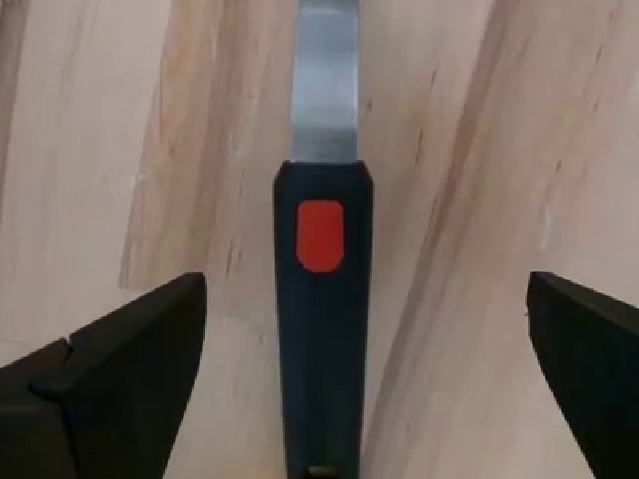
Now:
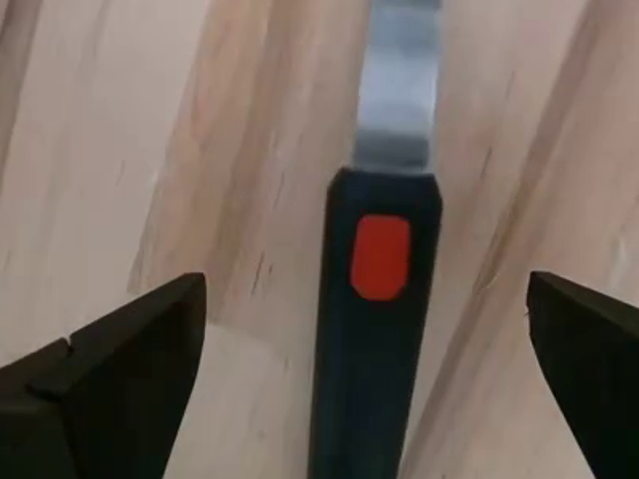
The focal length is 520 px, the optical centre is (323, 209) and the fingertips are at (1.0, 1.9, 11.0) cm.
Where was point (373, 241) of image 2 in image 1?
[313, 222]
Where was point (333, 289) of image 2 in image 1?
[286, 267]
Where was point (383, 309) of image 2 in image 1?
[329, 280]
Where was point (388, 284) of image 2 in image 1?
[329, 258]
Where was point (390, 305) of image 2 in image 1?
[334, 276]
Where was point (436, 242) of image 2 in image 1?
[371, 219]
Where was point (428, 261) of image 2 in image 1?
[367, 237]
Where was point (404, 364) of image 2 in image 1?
[354, 326]
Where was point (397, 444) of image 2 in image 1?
[359, 401]
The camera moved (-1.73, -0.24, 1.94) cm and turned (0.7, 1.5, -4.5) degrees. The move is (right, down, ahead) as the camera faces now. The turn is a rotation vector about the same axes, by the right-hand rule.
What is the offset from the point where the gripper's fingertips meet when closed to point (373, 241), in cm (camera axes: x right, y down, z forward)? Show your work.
Match in image 1: (313, 222)
Lens distortion: small
Corrected for the turn = (313, 222) rotated by (-0.7, -1.5, 4.5) degrees = (298, 227)
Parallax in x = 298 - 373 = -75 px
Pixels from centre = 298 - 323 = -25 px
Depth = (focal length × move right - pixels from centre × move ahead) / parallax = (520 × (-1.73) - (-25) × 1.94) / (-75) = (-899.6 - (-48.5)) / (-75) = -851.1 / (-75) = 11.3 cm
Right of the camera = (x - centre x) × depth / focal length = (373 - 323) × 11.3 / 520 = 1.1 cm
Down from the camera = (y - centre y) × depth / focal length = (241 - 209) × 11.3 / 520 = 0.7 cm
Offset = (right, down, depth) - fingertips = (1.1, 0.7, 11.3) - (1.0, 1.9, 11.0) = (0.1, -1.2, 0.3) cm
Between the fingers? maybe
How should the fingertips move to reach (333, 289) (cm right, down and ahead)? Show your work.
Match in image 1: (286, 267)
Lens distortion: small
Corrected for the turn = (286, 267) rotated by (-0.7, -1.5, 4.5) degrees = (268, 270)
Parallax in x = 268 - 333 = -65 px
Pixels from centre = 268 - 323 = -55 px
Depth = (focal length × move right - pixels from centre × move ahead) / parallax = (520 × (-1.73) - (-55) × 1.94) / (-65) = (-899.6 - (-106.7)) / (-65) = -792.9 / (-65) = 12.2 cm
Right of the camera = (x - centre x) × depth / focal length = (333 - 323) × 12.2 / 520 = 0.2 cm
Down from the camera = (y - centre y) × depth / focal length = (289 - 209) × 12.2 / 520 = 1.9 cm
Offset = (right, down, depth) - fingertips = (0.2, 1.9, 12.2) - (1.0, 1.9, 11.0) = (-0.8, 0.0, 1.2) cm
Between the fingers? maybe
